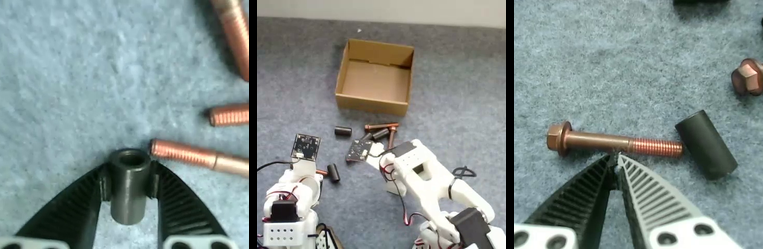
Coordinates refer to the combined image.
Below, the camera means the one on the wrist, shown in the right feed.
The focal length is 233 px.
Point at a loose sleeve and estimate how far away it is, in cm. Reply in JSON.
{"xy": [705, 144], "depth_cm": 12.0}
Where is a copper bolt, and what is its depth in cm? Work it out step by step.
Location: (612, 142)
Opposite edges: (547, 138), (663, 140)
Size in the image = √((663 - 547)² + (140 - 138)²) = 116 px
True size ≈ 6.4 cm
Depth = focal length · true size / size in the image = 233 · 6.4 / 116 = 12.9 cm
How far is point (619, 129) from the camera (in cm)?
13.9
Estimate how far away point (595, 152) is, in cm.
13.9
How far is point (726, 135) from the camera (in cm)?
13.2
